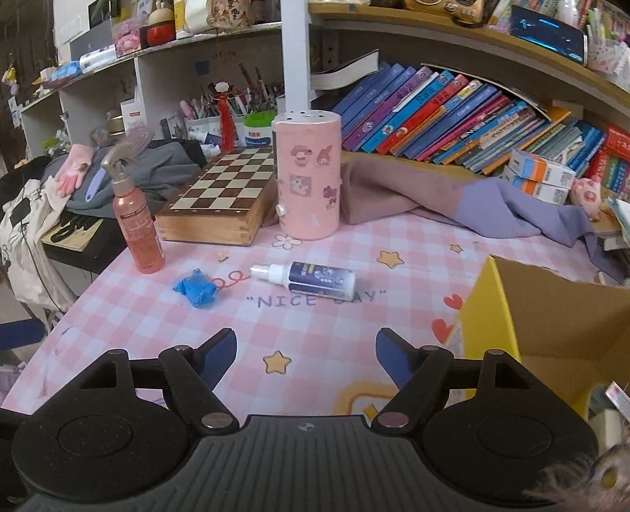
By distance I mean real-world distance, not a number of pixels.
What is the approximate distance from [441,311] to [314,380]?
165 mm

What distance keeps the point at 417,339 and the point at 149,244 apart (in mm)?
337

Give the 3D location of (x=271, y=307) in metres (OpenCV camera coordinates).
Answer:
(-0.048, 0.056, 0.324)

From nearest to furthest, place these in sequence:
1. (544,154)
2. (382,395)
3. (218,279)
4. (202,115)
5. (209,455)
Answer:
(209,455) < (382,395) < (218,279) < (544,154) < (202,115)

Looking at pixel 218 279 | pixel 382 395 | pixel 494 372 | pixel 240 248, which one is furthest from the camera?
pixel 240 248

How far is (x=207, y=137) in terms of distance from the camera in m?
0.679

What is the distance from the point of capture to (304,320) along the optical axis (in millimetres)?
310

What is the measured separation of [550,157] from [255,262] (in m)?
0.613

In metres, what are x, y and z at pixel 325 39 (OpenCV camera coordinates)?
(0.031, -0.535, 0.601)

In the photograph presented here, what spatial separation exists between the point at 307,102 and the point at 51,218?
0.565 meters

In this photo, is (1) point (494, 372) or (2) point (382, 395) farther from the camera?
(2) point (382, 395)

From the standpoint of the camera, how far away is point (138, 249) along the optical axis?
336 mm

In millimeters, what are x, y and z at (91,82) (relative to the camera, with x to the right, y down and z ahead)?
(-758, -605, 681)

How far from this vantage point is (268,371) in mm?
261

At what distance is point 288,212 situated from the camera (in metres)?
0.400

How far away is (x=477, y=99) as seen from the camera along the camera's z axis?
454 millimetres

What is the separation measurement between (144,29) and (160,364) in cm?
78.5

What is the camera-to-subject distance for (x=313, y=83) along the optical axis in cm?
47.5

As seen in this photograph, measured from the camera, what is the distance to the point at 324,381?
0.254 metres

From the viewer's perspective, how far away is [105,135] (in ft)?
2.585

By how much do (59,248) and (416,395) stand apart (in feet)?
1.978

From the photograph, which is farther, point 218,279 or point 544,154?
point 544,154
